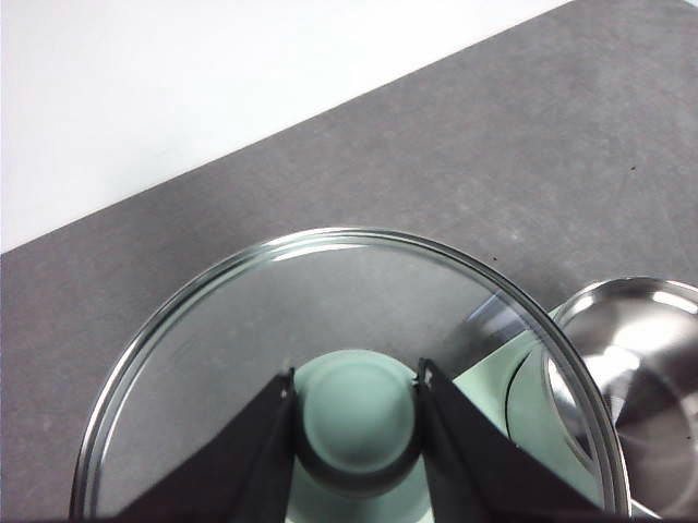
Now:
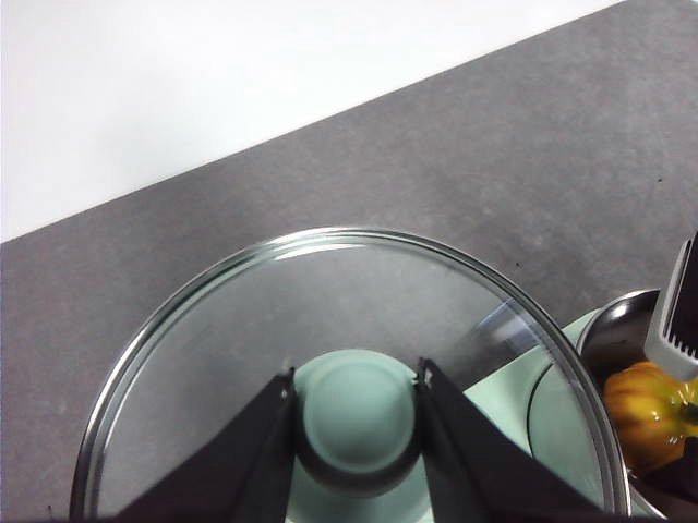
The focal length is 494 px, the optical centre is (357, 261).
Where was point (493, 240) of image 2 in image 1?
[470, 236]
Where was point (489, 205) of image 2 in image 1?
[465, 201]
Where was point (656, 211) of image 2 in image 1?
[630, 200]
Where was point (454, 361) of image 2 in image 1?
[434, 358]
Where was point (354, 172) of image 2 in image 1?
[331, 175]
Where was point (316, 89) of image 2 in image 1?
[289, 95]
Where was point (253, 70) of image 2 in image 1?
[223, 78]
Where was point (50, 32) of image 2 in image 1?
[14, 52]
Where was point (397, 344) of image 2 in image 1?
[377, 345]
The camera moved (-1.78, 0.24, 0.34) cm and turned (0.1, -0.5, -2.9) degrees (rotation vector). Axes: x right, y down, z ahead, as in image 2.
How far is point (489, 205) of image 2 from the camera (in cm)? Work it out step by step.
In image 1: (465, 201)
Lens distortion: small
Without the rotation = (465, 201) rotated by (-0.1, 0.5, 2.9) degrees = (472, 207)
Shift in x = 472 - 489 = -17 px
Pixels from centre = 472 - 357 = 115 px
Depth = (focal length * move right - pixels from centre * move ahead) / shift = (494 * (-1.78) - 115 * 0.34) / (-17) = (-879.32 - 39.1) / (-17) = -918.42 / (-17) = 54.0 cm
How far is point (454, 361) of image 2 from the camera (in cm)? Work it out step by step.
In image 1: (434, 358)
Lens distortion: small
Without the rotation = (434, 358) rotated by (-0.1, 0.5, 2.9) degrees = (433, 363)
Shift in x = 433 - 454 = -21 px
Pixels from centre = 433 - 357 = 76 px
Depth = (focal length * move right - pixels from centre * move ahead) / shift = (494 * (-1.78) - 76 * 0.34) / (-21) = (-879.32 - 25.84) / (-21) = -905.16 / (-21) = 43.1 cm
